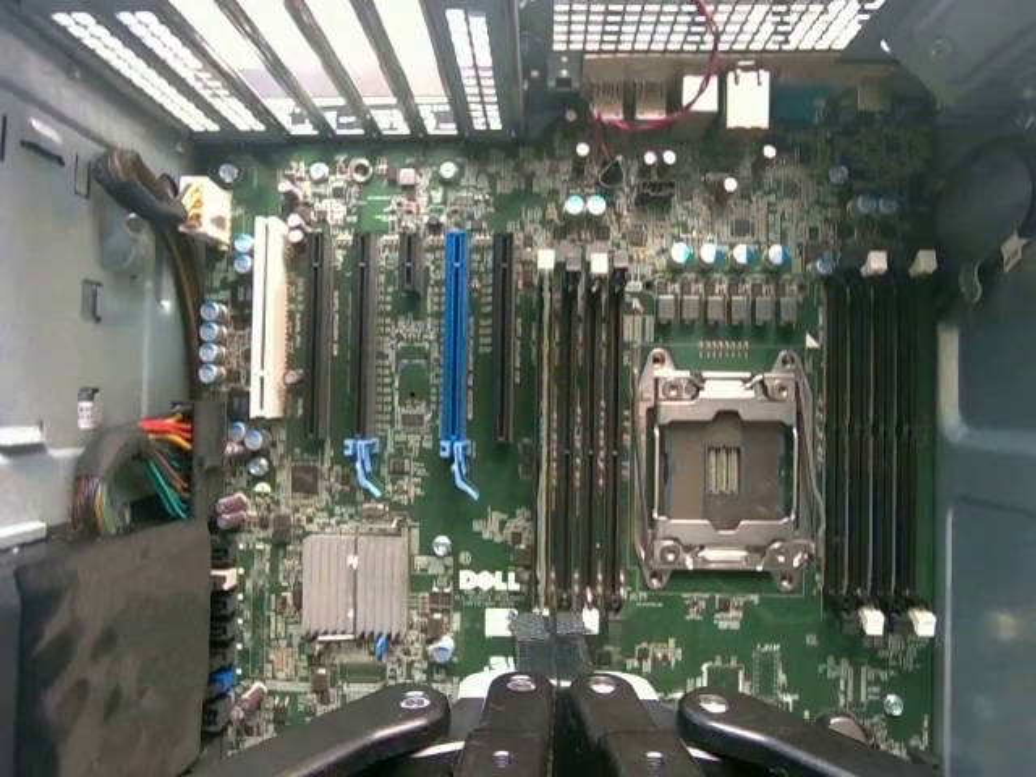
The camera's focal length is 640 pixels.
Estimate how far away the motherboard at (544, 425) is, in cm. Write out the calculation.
True size ≈ 31.0 cm
Opposite edges: (230, 425), (933, 425)
Size in pixels = 933 − 230 = 703 px
Distance from the camera = focal length × true size ÷ size in pixels = 640 × 31.0 ÷ 703 = 28.2 cm
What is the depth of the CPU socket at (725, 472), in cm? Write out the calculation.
True size ≈ 8.6 cm
Opposite edges: (725, 373), (725, 570)
Size in pixels = 570 − 373 = 197 px
Distance from the camera = focal length × true size ÷ size in pixels = 640 × 8.6 ÷ 197 = 27.9 cm
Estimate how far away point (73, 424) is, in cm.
22.3
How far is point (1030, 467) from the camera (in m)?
0.226
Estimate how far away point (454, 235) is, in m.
0.277
